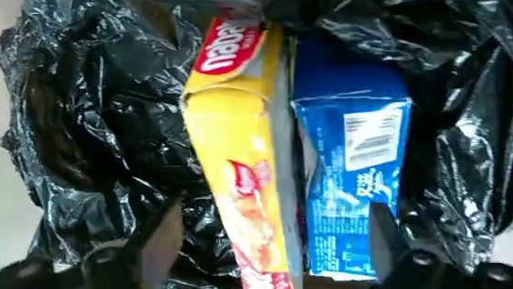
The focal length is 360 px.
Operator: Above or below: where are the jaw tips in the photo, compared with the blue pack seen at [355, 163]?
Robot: Below.
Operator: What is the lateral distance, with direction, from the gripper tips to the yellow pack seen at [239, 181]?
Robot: Left: 1.4 cm.
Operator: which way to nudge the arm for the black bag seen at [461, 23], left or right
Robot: Right.
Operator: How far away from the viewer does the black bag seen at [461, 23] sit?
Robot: 15.5 cm.
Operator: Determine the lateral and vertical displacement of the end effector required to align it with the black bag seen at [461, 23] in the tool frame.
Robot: Right: 8.0 cm / up: 8.0 cm.
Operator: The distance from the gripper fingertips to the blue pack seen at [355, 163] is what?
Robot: 4.7 cm.
